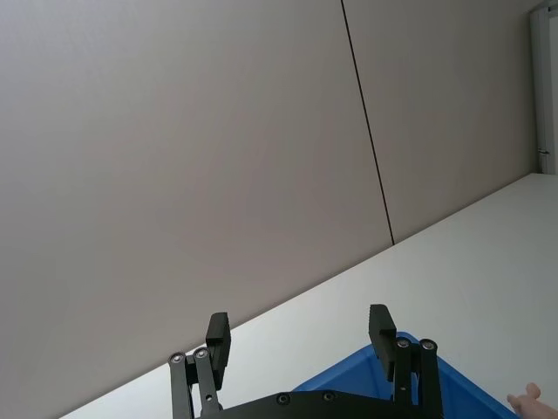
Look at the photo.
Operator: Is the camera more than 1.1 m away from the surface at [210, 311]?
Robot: Nope
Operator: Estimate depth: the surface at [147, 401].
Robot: Roughly 0.473 m
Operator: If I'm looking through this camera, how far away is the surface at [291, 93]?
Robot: Roughly 0.556 m
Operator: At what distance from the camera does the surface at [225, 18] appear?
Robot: Roughly 0.498 m
